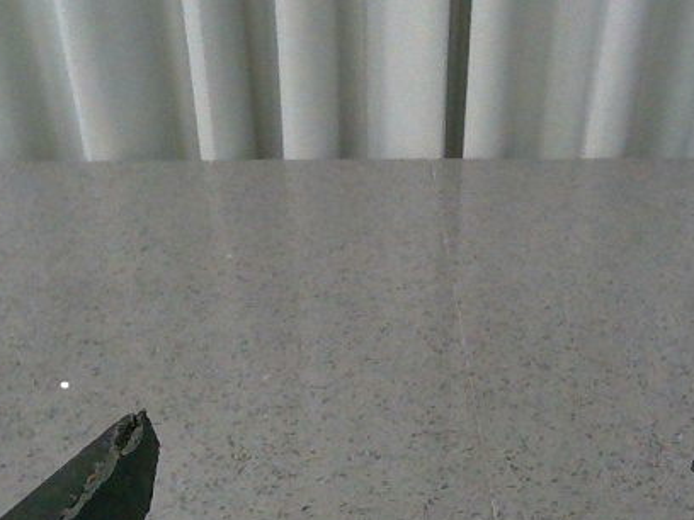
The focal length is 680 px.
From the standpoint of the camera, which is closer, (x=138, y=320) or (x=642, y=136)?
(x=138, y=320)

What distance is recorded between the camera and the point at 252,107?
698 millimetres

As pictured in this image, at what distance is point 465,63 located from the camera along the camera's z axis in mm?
667

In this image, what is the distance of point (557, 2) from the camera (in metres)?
0.643

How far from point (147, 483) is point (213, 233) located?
0.443 meters

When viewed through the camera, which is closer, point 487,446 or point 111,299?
point 487,446

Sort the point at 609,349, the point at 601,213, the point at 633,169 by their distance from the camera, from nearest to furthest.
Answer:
the point at 609,349 → the point at 601,213 → the point at 633,169

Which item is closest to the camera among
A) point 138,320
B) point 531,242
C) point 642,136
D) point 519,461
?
point 519,461

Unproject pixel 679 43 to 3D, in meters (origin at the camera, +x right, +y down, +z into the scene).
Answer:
(0.323, -0.211, 0.656)

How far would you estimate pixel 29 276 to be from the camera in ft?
1.562

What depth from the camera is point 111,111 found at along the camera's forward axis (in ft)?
2.237

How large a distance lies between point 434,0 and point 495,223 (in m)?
0.225

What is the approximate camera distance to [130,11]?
656 millimetres

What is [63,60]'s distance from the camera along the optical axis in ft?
2.200

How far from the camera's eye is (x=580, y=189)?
60.1cm

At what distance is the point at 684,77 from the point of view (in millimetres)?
671

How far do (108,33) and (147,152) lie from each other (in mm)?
126

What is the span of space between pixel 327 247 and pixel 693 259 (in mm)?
267

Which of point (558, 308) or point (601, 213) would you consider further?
point (601, 213)

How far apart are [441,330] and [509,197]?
8.44 inches

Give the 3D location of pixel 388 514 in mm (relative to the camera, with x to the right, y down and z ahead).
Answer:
(18, 110, 289)

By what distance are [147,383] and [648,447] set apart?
0.260 metres

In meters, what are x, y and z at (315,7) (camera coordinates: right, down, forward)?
(-0.029, -0.233, 0.630)
